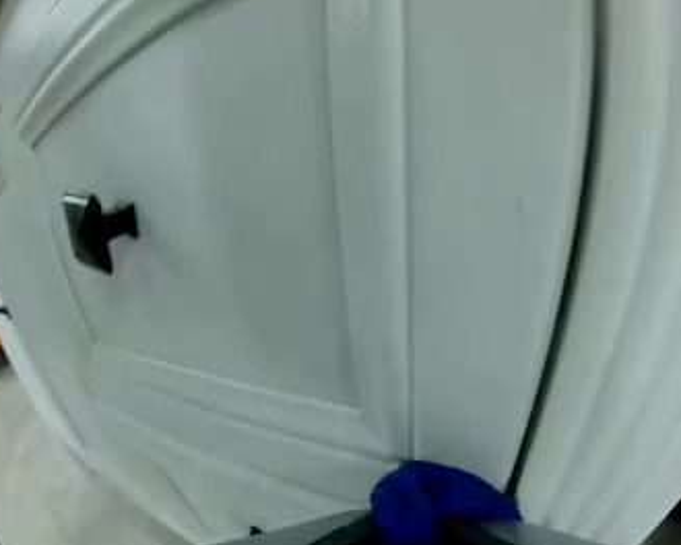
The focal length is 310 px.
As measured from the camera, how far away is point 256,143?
0.082m

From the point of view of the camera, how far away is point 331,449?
101 millimetres

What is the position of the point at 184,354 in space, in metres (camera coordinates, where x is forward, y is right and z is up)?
(0.128, -0.068, -0.032)

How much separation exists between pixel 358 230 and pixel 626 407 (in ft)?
0.240

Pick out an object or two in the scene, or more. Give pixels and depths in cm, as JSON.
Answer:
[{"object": "blue cloth", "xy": [436, 506], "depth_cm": 7.5}, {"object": "sink cabinet", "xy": [232, 182], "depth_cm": 8.9}]

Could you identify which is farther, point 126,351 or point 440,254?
point 126,351

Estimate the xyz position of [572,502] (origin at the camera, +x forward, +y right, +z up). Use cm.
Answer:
(5.6, 6.5, -6.2)

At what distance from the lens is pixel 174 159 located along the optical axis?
0.099 m

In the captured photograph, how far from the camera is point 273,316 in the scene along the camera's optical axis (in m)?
0.097

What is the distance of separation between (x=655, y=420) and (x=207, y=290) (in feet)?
0.447

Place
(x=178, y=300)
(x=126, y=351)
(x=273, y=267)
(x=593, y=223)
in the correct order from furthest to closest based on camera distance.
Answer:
(x=126, y=351), (x=178, y=300), (x=273, y=267), (x=593, y=223)

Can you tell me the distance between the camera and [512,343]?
0.190ft

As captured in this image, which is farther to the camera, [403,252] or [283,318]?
[283,318]

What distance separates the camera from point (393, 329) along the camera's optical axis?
0.072 meters

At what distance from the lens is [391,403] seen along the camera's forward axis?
0.260 feet

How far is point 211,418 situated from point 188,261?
2.97 inches

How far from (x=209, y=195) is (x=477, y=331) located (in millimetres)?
84

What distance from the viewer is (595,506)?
0.172 feet
